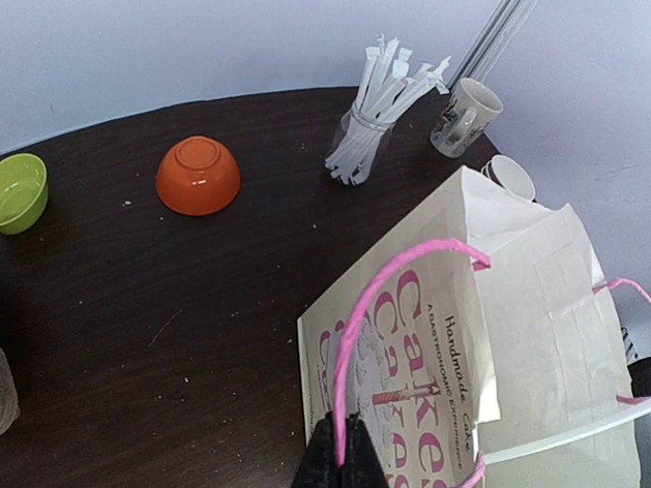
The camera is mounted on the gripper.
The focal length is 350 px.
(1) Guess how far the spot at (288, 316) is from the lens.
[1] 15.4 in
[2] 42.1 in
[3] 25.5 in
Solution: [1] 15.4 in
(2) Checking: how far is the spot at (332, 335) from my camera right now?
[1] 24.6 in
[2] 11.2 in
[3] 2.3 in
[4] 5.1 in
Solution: [2] 11.2 in
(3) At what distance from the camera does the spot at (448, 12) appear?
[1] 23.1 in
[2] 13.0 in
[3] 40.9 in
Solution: [1] 23.1 in
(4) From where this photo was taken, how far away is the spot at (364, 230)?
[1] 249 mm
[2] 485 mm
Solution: [2] 485 mm
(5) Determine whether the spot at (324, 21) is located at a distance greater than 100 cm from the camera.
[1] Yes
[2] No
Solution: [2] No
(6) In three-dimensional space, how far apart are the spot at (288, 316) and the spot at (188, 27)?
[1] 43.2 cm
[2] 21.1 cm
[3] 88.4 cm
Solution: [1] 43.2 cm
